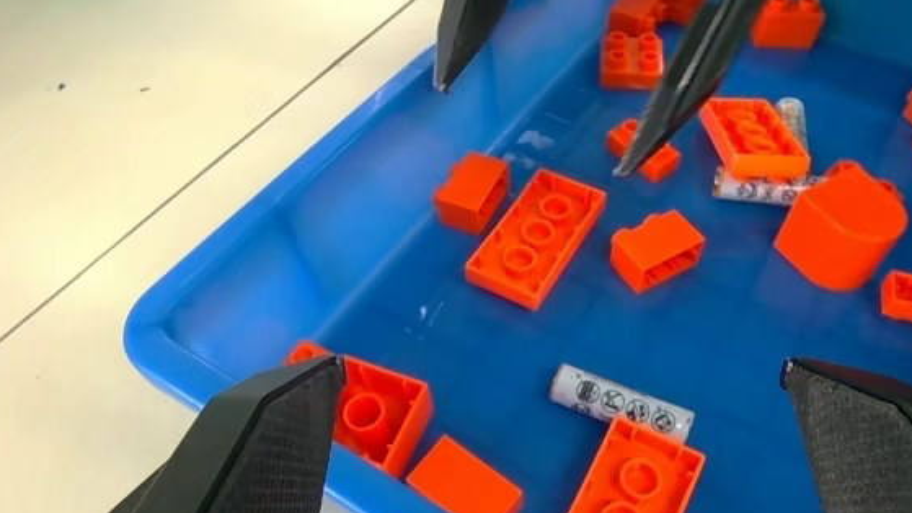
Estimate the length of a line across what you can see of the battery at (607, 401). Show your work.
Actual size ~ 4.5 cm
Edge pixels: (554, 381), (688, 432)
Size in pixels = sqrt((688 - 554)**2 + (432 - 381)**2) = 143 px
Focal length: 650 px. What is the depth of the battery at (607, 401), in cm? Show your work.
Depth = focal length * actual size / size in pixels = 650 * 4.5 / 143 = 20.5 cm
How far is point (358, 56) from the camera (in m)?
0.345
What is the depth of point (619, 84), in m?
0.310
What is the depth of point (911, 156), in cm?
28.4
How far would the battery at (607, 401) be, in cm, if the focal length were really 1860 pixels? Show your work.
Depth = focal length * actual size / size in pixels = 1860 * 4.5 / 143 = 58.5 cm
